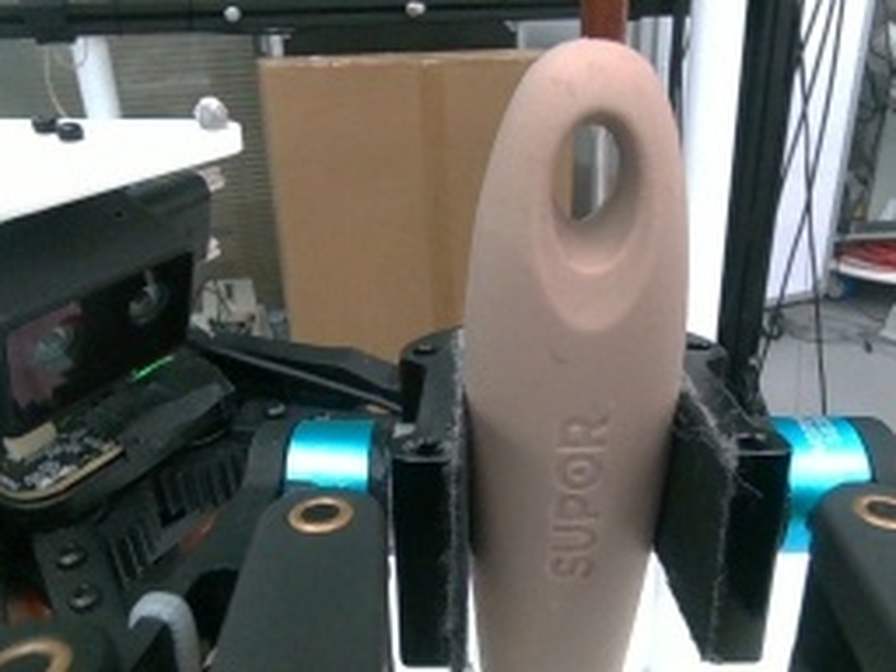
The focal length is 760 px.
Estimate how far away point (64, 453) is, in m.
0.15
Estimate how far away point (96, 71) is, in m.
1.63
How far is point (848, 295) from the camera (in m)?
2.70
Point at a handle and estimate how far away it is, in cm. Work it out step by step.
Pixel: (575, 400)
Endpoints: (470, 407), (670, 416)
Size in the image = √((670 − 470)² + (416 − 407)²) = 200 px
Physical size ≈ 2.3 cm
Distance from the camera = focal length × physical size / size in the image = 760 × 2.3 / 200 = 8.7 cm
